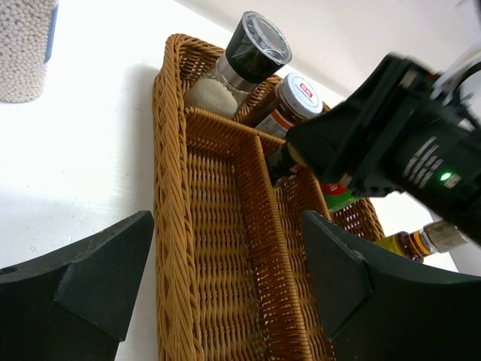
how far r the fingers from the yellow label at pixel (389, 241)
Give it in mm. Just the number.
225
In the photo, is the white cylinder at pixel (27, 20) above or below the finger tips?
above
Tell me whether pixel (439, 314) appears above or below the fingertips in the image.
below
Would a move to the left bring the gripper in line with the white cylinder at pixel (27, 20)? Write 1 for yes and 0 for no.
1
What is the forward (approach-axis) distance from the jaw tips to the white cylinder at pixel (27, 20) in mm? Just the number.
128
